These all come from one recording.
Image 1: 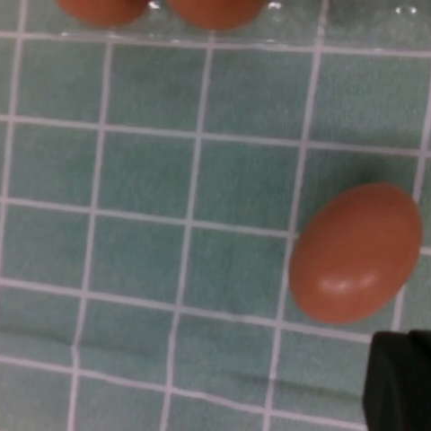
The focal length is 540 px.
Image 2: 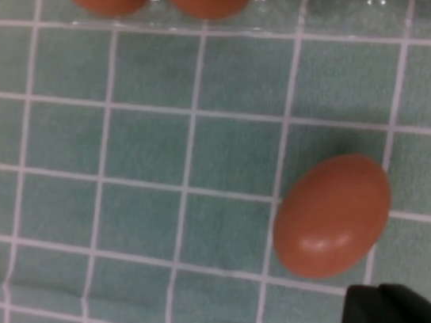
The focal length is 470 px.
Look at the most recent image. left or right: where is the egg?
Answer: Right
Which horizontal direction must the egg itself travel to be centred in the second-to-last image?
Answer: Left
